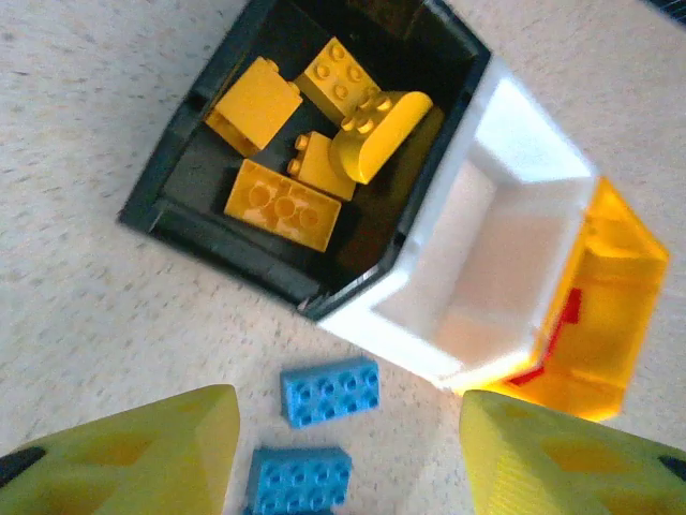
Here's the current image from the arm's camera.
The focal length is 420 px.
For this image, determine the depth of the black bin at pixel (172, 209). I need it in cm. 19.4
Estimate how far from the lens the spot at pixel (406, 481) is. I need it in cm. 32.5
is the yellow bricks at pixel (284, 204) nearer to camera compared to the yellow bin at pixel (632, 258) Yes.
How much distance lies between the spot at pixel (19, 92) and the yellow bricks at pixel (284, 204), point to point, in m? 0.138
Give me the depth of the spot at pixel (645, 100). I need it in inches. 17.5
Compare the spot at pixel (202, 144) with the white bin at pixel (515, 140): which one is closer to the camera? spot at pixel (202, 144)
